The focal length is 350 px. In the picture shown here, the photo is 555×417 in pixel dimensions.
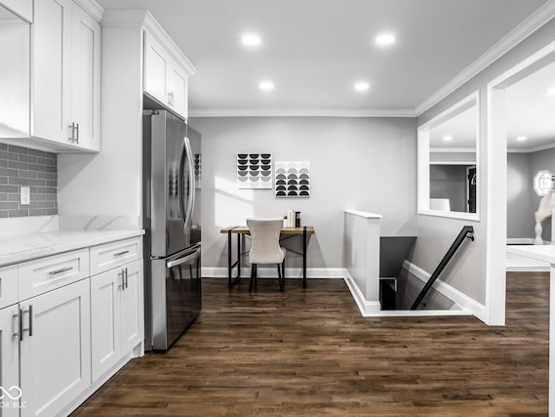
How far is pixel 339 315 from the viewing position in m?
3.51

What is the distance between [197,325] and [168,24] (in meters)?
2.55

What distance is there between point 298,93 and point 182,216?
2.35 m

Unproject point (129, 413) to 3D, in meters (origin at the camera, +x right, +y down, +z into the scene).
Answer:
(-0.79, 1.09, 1.90)

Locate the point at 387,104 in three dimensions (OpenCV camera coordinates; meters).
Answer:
(1.55, -1.45, 4.91)

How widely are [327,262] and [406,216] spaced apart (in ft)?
4.53

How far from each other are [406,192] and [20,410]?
4957 mm

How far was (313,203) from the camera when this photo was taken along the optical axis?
5.26 meters

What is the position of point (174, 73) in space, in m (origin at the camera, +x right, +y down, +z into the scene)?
(-0.94, -1.22, 3.23)

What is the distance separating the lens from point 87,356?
1.95 meters

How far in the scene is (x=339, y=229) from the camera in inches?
207

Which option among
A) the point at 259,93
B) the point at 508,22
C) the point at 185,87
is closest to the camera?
the point at 508,22

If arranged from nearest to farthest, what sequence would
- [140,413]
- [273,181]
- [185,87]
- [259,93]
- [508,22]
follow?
[140,413], [508,22], [185,87], [259,93], [273,181]

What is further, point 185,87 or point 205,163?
point 205,163

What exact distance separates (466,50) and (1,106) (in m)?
3.50

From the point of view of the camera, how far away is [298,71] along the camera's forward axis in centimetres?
365

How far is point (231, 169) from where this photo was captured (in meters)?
5.26

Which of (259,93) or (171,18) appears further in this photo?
(259,93)

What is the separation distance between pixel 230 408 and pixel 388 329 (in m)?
1.71

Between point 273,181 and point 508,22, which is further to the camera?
point 273,181

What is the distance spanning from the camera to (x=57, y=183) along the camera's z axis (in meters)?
2.59

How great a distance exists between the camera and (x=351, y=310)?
3695mm

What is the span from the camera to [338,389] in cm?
212
